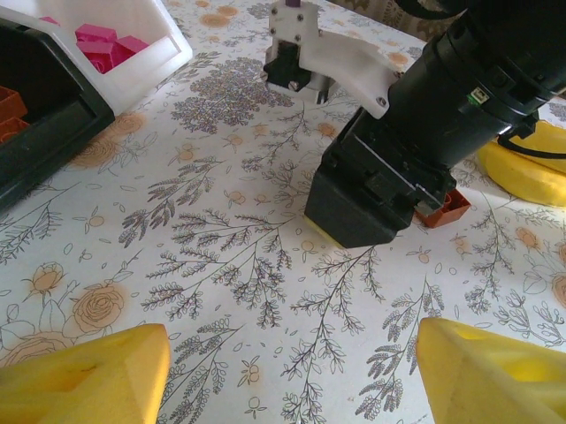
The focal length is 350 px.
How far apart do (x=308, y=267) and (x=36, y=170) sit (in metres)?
0.188

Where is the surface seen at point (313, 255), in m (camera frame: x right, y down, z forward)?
(0.020, 0.031, 0.247)

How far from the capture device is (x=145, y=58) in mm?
300

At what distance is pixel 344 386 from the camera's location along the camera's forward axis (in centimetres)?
19.4

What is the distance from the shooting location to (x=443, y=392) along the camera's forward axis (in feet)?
0.260

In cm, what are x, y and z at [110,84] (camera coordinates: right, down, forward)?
(-13.7, -10.0, 26.7)

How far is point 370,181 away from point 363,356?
107 mm

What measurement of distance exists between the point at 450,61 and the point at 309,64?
68mm

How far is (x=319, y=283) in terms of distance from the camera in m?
0.233

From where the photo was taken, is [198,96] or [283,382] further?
[198,96]

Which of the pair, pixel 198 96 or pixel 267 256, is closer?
pixel 267 256

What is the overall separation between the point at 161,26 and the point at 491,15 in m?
0.292

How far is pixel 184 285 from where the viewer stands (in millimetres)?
217

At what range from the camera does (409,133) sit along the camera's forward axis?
175 mm

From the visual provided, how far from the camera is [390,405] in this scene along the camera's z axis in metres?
0.190

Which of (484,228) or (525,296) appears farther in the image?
(484,228)

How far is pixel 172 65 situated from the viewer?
0.323 meters
